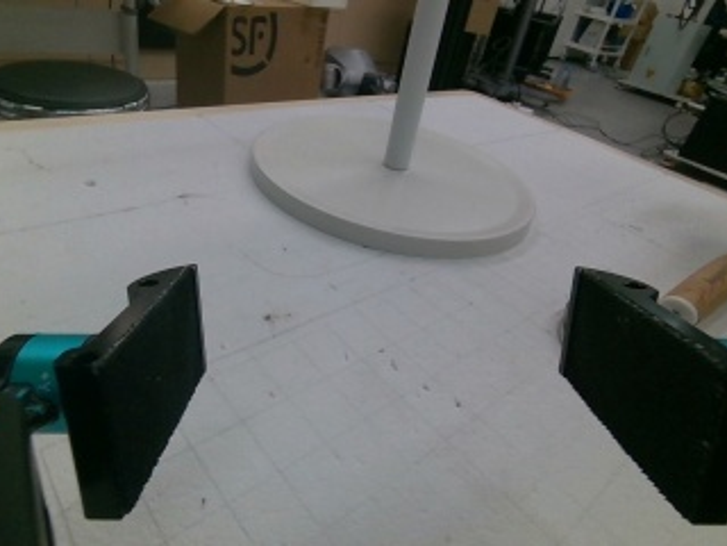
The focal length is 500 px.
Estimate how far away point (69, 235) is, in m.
0.250
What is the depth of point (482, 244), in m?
0.300
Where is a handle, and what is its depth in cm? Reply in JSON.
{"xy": [714, 283], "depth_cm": 28.4}
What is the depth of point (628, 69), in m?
4.588
